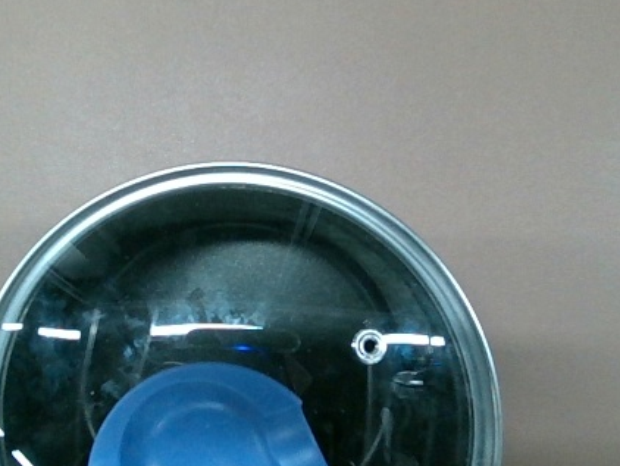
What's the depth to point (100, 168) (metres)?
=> 0.266 metres
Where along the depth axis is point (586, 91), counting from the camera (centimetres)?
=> 28.5 centimetres
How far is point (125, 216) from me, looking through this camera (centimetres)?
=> 20.0 centimetres
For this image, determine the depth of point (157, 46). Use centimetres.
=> 27.0 centimetres
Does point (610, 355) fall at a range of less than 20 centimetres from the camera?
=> No
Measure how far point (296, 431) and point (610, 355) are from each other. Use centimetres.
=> 19.5 centimetres
